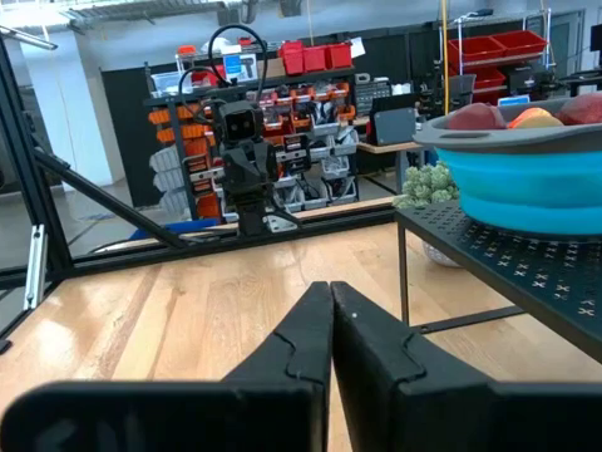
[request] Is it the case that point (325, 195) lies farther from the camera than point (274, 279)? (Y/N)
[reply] Y
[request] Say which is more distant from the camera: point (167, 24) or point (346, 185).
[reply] Point (167, 24)
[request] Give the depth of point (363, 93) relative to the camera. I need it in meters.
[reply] Approx. 3.6 m
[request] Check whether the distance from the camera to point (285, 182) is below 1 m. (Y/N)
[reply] N
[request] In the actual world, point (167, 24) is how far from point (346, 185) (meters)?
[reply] Approx. 3.3 m
